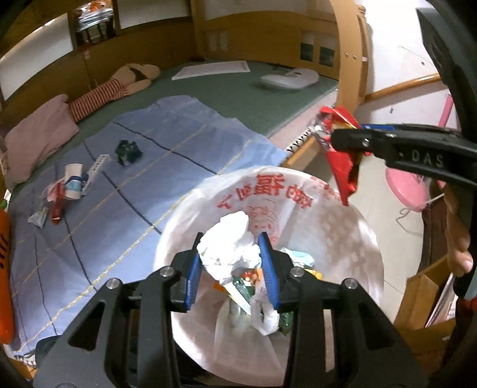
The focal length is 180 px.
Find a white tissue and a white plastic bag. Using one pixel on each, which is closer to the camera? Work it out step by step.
White tissue: pixel (227, 247), depth ≈ 9.5 cm
White plastic bag: pixel (302, 214), depth ≈ 29.2 cm
Depths: 9.5 < 29.2
Closer: white tissue
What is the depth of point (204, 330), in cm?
16.3
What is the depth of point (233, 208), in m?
0.286
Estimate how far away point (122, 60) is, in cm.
98.7
